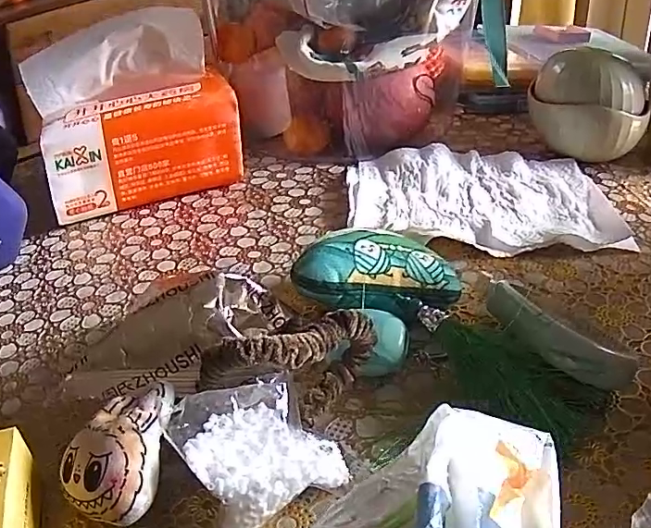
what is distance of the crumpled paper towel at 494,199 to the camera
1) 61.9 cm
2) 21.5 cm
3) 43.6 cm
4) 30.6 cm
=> 3
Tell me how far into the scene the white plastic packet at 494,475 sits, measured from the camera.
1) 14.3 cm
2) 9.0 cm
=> 1
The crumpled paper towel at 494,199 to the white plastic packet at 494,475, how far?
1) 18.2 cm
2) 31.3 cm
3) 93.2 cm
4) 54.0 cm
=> 2
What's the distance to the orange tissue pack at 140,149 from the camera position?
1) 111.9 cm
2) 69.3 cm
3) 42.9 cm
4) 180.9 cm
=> 3
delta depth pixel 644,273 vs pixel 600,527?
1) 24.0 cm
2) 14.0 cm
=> 2
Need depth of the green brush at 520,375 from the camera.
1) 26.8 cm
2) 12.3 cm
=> 1
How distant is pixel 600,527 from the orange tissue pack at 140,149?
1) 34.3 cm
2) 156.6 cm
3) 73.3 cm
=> 1
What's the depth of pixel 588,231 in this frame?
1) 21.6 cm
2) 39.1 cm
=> 2
